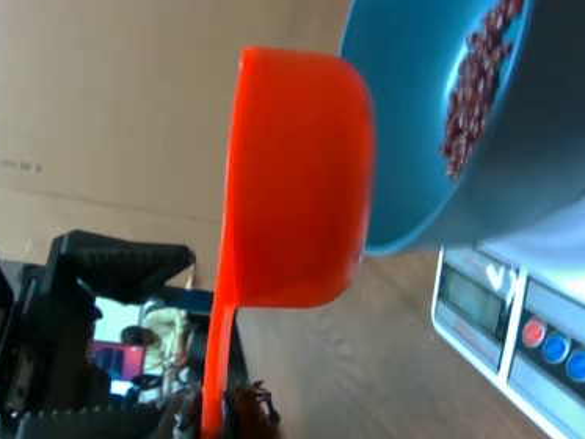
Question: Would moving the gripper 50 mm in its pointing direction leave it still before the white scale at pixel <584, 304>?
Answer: Yes

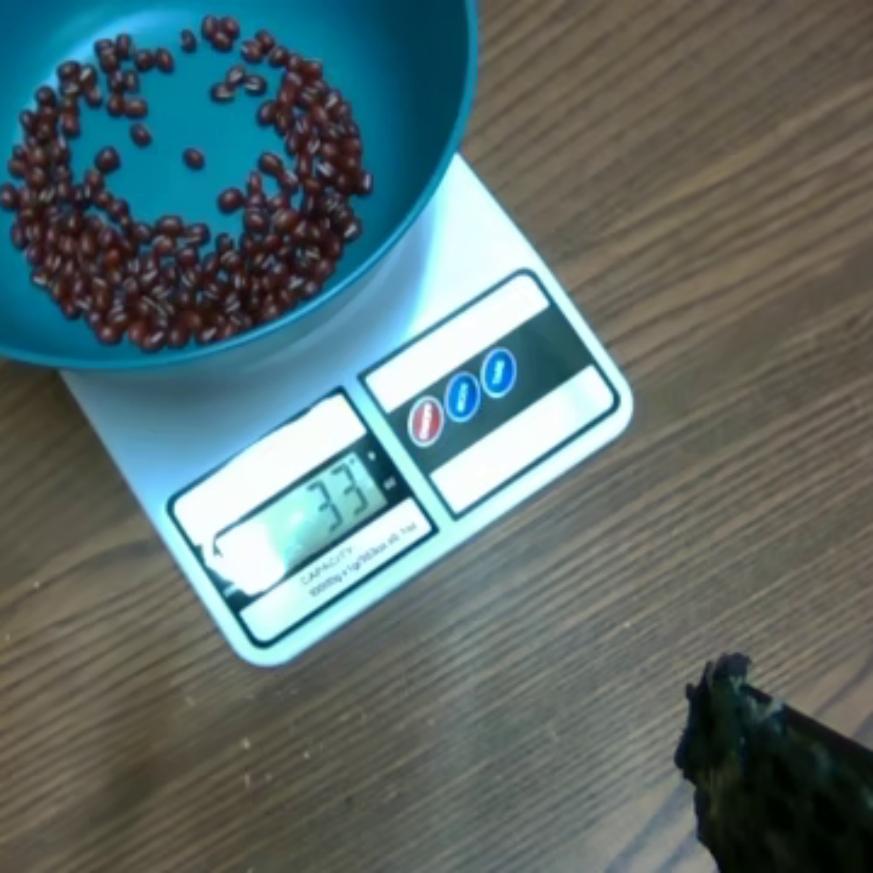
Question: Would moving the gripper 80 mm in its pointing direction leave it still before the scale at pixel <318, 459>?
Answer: Yes

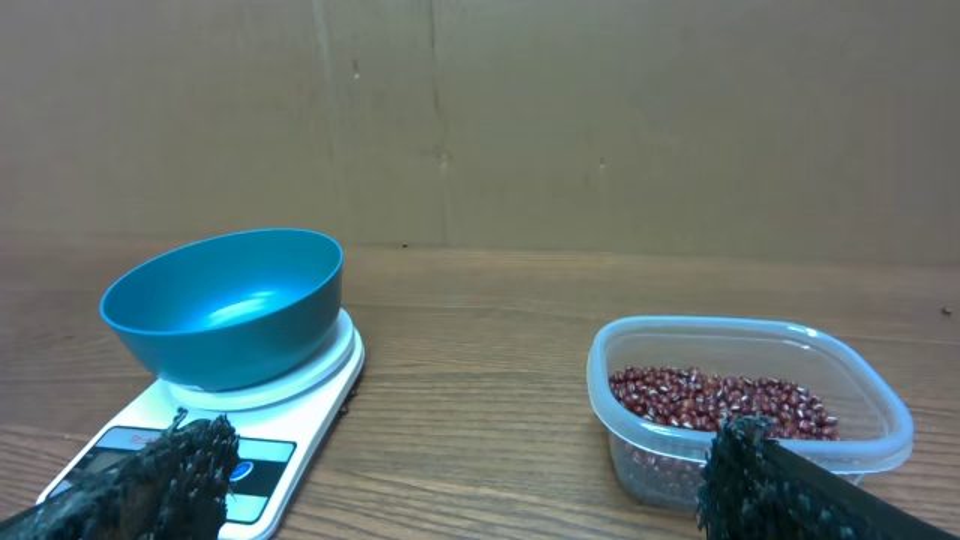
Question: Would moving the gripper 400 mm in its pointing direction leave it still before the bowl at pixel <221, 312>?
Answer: No

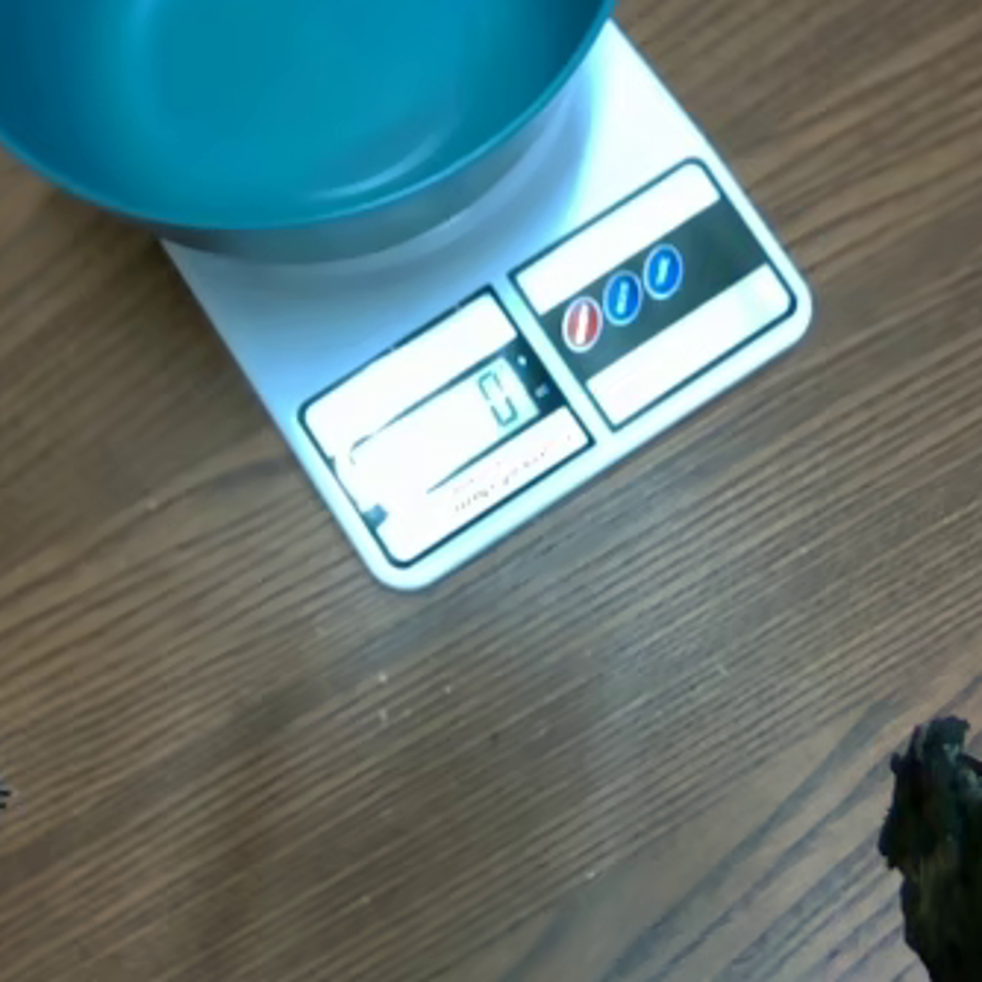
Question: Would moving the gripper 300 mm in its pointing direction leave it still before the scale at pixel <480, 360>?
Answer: No

